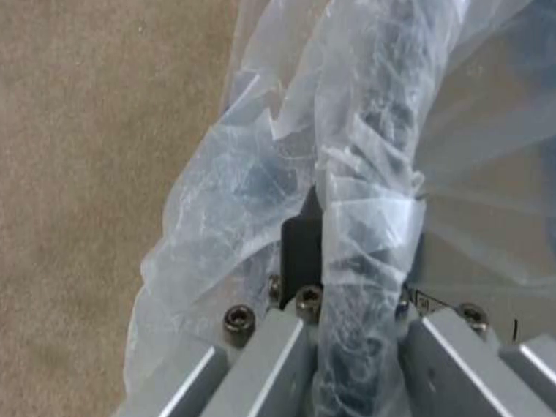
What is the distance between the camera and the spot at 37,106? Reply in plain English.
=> Along the camera's viewing axis, the spot at 37,106 is 477mm out.
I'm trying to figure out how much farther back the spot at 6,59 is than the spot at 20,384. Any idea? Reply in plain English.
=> The additional distance from the camera to the spot at 6,59, beyond the spot at 20,384, is 85mm.
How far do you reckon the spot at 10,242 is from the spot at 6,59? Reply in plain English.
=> The Euclidean distance from the spot at 10,242 to the spot at 6,59 measures 193mm.
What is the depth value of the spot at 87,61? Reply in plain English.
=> The depth of the spot at 87,61 is 503mm.
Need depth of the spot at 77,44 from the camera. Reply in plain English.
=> In this image, the depth of the spot at 77,44 is roughly 507mm.
